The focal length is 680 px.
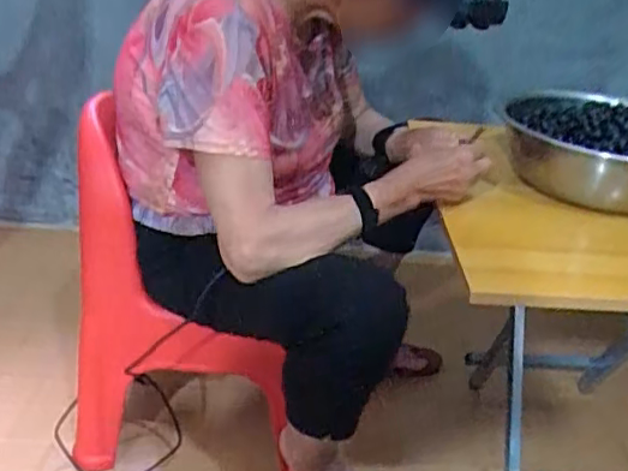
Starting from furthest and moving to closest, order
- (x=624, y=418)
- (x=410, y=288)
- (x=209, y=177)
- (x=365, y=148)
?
(x=410, y=288)
(x=624, y=418)
(x=365, y=148)
(x=209, y=177)

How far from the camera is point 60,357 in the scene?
129.3 cm

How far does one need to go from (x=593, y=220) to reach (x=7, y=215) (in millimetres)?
1397

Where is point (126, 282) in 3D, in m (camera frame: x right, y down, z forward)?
(-0.268, 0.068, 0.988)

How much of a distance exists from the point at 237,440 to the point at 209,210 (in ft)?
1.74

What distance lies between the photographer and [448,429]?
1.34 meters

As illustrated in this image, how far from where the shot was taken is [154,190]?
36.13 inches

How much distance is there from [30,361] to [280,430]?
0.55 meters

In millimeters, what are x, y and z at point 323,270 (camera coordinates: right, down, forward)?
(12, 43, 833)

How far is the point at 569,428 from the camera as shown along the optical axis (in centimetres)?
142.2

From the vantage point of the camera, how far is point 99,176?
0.92 m

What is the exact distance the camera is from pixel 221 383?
129.7cm

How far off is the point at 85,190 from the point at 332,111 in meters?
0.39

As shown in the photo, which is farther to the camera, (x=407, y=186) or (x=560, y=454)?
(x=560, y=454)

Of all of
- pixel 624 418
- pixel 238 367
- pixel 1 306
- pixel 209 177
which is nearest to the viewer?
pixel 209 177

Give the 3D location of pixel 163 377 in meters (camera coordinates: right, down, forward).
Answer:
(-0.284, 0.269, 1.304)

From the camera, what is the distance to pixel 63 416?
118.5cm

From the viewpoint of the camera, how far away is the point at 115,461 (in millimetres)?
1128

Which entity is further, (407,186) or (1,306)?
(1,306)

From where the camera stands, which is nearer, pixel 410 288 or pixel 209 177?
pixel 209 177

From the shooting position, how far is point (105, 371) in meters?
1.06

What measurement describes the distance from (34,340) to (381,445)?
2.334ft

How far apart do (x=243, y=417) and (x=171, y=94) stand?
0.70 m
